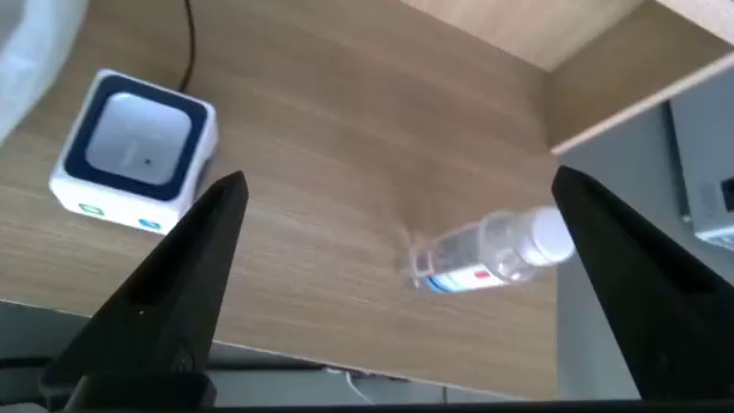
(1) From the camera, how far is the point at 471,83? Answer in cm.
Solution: 55.1cm
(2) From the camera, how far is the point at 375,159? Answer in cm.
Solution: 46.6cm
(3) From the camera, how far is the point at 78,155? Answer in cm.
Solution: 30.1cm
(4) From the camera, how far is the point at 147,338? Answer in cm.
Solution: 6.8cm
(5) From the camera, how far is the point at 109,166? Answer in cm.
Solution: 30.6cm
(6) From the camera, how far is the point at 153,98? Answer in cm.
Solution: 33.2cm
